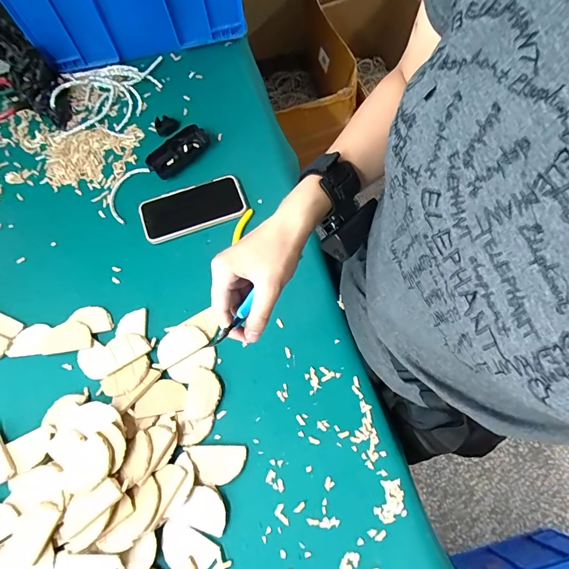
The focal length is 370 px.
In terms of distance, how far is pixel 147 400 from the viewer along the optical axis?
18.90 inches

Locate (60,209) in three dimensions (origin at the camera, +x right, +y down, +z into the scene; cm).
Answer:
(-37.2, -12.5, 60.8)

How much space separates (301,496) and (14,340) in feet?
1.48

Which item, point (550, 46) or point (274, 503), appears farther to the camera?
point (274, 503)

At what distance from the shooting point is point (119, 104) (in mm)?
676

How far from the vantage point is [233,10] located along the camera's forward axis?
665mm

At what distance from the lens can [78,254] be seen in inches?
22.77

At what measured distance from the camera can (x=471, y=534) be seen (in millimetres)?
1044

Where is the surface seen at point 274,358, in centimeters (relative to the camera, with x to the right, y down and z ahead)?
(-1.4, 10.3, 50.8)

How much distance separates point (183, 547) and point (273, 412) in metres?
0.18

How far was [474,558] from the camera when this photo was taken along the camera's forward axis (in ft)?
3.27

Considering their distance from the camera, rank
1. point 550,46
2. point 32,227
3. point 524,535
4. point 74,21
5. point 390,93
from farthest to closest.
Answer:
point 524,535 > point 74,21 > point 32,227 > point 390,93 > point 550,46

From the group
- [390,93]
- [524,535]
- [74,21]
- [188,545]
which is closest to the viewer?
[390,93]

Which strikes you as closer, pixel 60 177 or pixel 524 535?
pixel 60 177

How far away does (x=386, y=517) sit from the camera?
42.9 centimetres

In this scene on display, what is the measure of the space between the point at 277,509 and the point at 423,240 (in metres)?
0.38

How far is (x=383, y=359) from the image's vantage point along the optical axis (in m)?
0.39

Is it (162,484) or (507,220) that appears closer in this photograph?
(507,220)

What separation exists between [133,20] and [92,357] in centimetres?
71.4

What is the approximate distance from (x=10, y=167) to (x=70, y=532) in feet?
1.92

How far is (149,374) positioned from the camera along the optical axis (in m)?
0.49

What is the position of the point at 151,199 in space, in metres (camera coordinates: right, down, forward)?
(-0.215, -0.137, 0.593)

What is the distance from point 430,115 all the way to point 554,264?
101 mm
